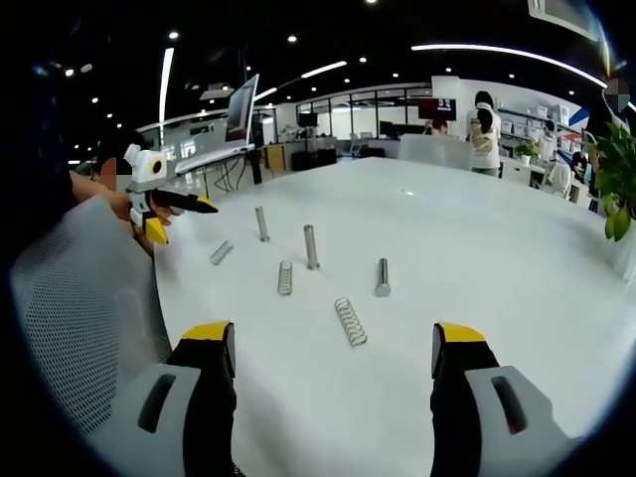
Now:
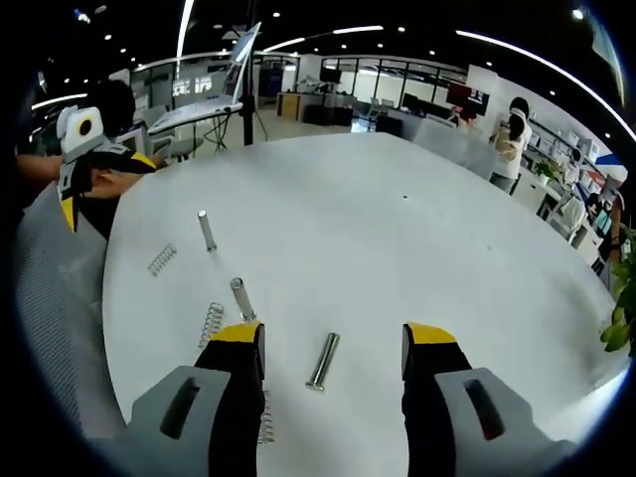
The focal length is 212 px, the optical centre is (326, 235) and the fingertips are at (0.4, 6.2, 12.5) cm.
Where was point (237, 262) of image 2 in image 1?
[289, 244]
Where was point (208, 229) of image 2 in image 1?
[263, 220]
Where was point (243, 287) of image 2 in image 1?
[312, 232]
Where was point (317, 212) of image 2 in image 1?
[339, 211]
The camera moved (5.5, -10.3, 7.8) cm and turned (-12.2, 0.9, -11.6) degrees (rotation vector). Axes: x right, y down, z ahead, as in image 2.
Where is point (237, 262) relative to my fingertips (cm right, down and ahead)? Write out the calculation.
Same point in image 1: (289, 244)
Lens distortion: small
Corrected for the turn = (289, 244) rotated by (12.2, -0.9, 11.6) degrees = (288, 191)
Disparity in y = 191 - 262 = -71 px
Pixels from centre = 191 - 235 = -44 px
Depth = (focal length * move down - pixels from centre * move ahead) / disparity = (212 * (-10.3) - (-44) * 7.8) / (-71) = (-2183.6 - (-343.2)) / (-71) = -1840.4 / (-71) = 25.9 cm
Right of the camera ≈ -11.8 cm
Down from the camera ≈ 3.6 cm
Offset = (right, down, depth) - fingertips = (-11.8, 3.6, 25.9) - (0.4, 6.2, 12.5) = (-12.2, -2.6, 13.4) cm
Between the fingers? no
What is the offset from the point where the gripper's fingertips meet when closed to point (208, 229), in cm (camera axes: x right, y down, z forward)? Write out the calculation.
Same point in image 1: (263, 220)
Lens distortion: noticeable, but triangulation still works here
Corrected for the turn = (263, 220) rotated by (12.2, -0.9, 11.6) degrees = (266, 160)
Disparity in y = 160 - 229 = -69 px
Pixels from centre = 160 - 235 = -75 px
Depth = (focal length * move down - pixels from centre * move ahead) / disparity = (212 * (-10.3) - (-75) * 7.8) / (-69) = (-2183.6 - (-585)) / (-69) = -1598.6 / (-69) = 23.2 cm
Right of the camera ≈ -14.6 cm
Down from the camera ≈ -0.8 cm
Offset = (right, down, depth) - fingertips = (-14.6, -0.8, 23.2) - (0.4, 6.2, 12.5) = (-15.0, -7.0, 10.7) cm
Between the fingers? no
